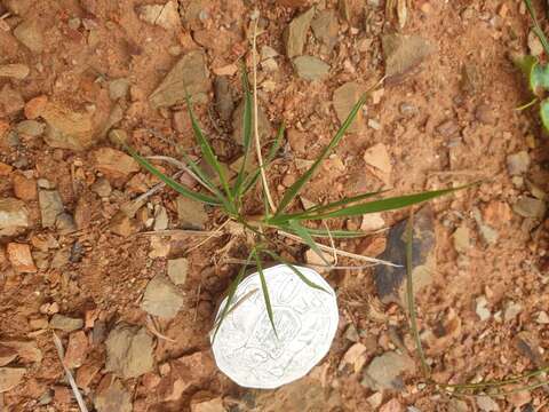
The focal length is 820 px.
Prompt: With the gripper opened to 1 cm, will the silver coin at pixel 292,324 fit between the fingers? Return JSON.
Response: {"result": false}

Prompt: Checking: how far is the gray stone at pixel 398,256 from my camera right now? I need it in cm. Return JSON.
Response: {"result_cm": 20.8}

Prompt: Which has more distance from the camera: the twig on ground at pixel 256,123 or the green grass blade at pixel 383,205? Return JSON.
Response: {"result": "twig on ground"}

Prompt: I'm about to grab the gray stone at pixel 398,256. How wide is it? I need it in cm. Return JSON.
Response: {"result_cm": 1.3}

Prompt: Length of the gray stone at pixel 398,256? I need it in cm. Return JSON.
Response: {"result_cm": 2.7}

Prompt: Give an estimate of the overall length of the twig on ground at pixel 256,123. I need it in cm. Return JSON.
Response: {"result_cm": 4.5}

